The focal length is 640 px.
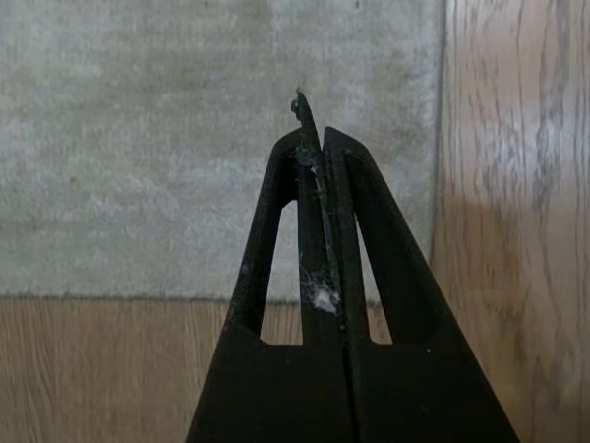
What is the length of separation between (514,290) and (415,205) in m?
0.130

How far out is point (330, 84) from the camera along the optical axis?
0.585m

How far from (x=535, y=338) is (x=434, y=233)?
0.462ft

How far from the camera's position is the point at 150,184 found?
1.947 ft

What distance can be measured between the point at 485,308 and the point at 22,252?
44.7 centimetres

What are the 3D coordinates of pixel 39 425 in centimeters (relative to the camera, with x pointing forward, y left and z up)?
(63.0, 25.3, -20.2)

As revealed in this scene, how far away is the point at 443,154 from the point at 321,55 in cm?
14.8

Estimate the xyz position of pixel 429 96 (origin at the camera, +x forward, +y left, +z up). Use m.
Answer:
(0.588, -0.123, 0.115)

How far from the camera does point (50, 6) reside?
575mm

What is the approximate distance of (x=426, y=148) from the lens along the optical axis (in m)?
0.592

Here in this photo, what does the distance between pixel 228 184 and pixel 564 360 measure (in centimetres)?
36.4

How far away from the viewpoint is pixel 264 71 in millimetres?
584

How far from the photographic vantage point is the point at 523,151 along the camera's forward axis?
607mm

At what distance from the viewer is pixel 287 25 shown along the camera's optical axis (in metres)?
0.580

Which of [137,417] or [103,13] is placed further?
[137,417]

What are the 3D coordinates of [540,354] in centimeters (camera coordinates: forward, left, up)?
(63.0, -23.4, -12.7)

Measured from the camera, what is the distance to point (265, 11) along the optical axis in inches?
22.80

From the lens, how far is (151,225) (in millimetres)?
597

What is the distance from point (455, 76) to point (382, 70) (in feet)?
0.238
